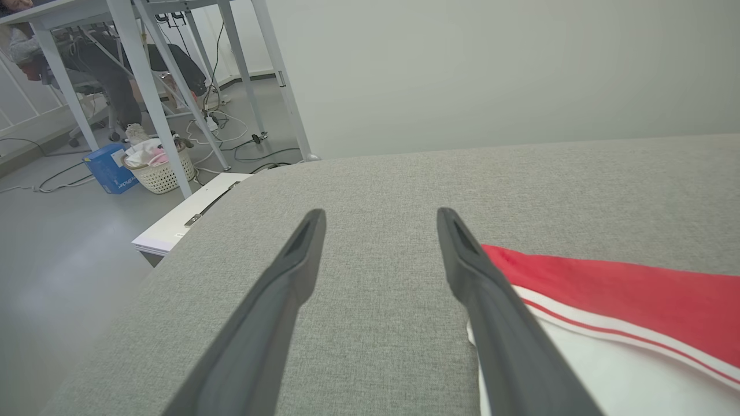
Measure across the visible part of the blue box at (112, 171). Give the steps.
Actual span ≈ 22.4 cm
Edge pixels: (100, 148), (122, 191)
Span in pixels = √((122 - 100)² + (191 - 148)²) = 48 px
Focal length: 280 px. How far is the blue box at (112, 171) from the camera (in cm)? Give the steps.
Depth = focal length · actual span / span in pixels = 280 · 22.4 / 48 = 130.7 cm
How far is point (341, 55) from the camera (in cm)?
58.1
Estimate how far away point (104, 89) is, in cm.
179.4
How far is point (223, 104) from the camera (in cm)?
239.3
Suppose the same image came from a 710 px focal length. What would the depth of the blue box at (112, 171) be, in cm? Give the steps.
Depth = focal length · actual span / span in pixels = 710 · 22.4 / 48 = 331.3 cm
